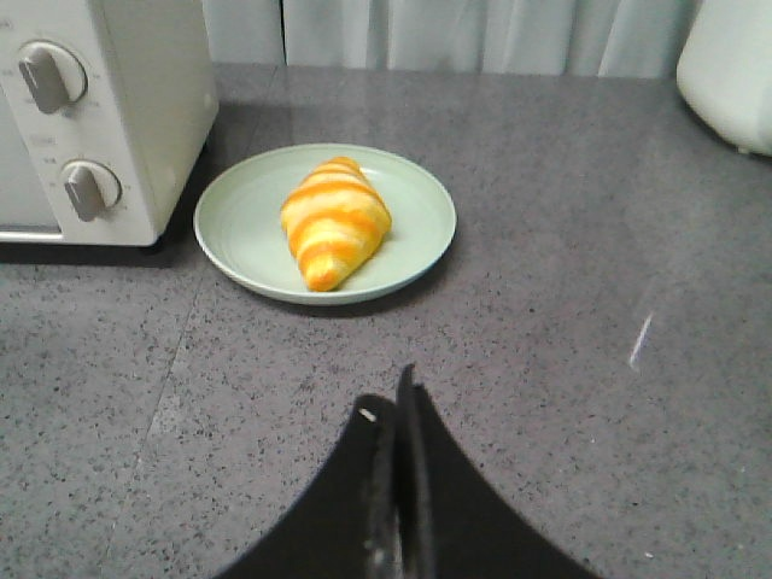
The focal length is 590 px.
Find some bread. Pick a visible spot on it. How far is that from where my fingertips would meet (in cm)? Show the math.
Where the fingertips would meet: at (397, 438), depth ~ 11.7 cm
Bread: at (335, 220), depth ~ 41.7 cm
Ahead = object depth - fingertip depth = 41.7 - 11.7 = 30.0 cm
Right of the fingertips ~ -3.6 cm
Down from the fingertips ~ -7.1 cm
Distance = sqrt(ahead**2 + right**2 + down**2) = sqrt(30.0**2 + (-3.6)**2 + (-7.1)**2) = 31.0 cm
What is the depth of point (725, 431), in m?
0.35
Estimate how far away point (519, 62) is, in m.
0.71
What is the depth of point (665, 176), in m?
0.56
